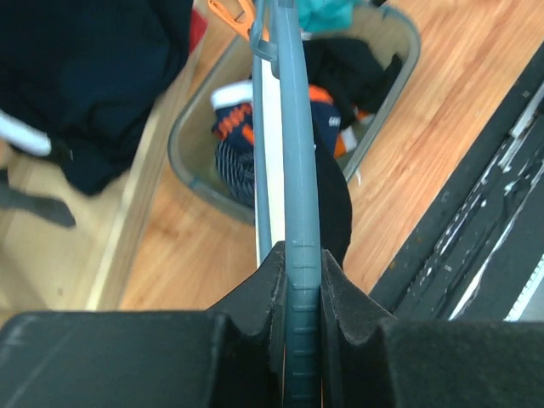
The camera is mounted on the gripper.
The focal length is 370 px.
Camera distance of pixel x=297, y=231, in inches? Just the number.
4.4
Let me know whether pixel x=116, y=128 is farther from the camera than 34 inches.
No
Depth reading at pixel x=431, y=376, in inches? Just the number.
1.2
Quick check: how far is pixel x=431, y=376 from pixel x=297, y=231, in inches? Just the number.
3.3
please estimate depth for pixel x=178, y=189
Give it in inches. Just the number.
22.8
